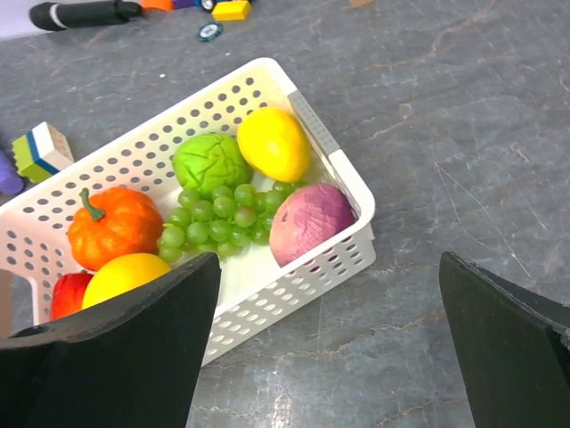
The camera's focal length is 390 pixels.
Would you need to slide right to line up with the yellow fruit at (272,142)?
no

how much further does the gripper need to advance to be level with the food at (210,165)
approximately 16.9 centimeters

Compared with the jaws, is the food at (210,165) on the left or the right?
left

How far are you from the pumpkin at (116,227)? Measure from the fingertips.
approximately 26.4 centimeters

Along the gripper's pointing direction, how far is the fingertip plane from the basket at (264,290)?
approximately 4.1 centimeters

